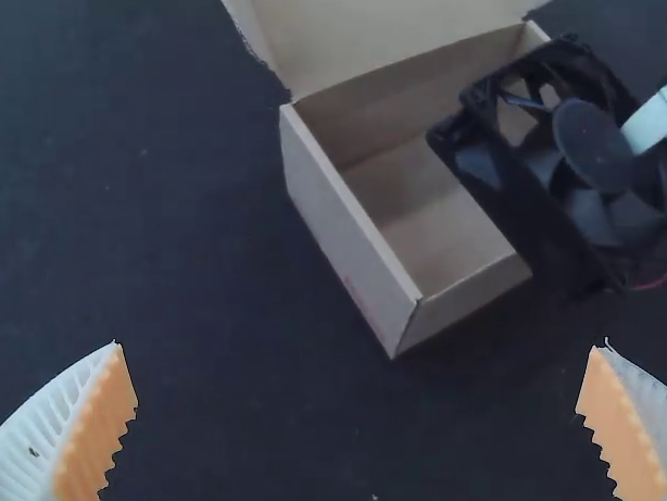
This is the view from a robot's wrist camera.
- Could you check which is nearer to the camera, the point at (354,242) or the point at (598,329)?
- the point at (354,242)
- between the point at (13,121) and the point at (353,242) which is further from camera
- the point at (13,121)
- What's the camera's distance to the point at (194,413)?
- 31.7 centimetres
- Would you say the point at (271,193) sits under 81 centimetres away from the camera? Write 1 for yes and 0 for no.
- 1
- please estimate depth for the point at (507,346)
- 34.2 centimetres
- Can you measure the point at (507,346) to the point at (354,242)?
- 12.0 centimetres
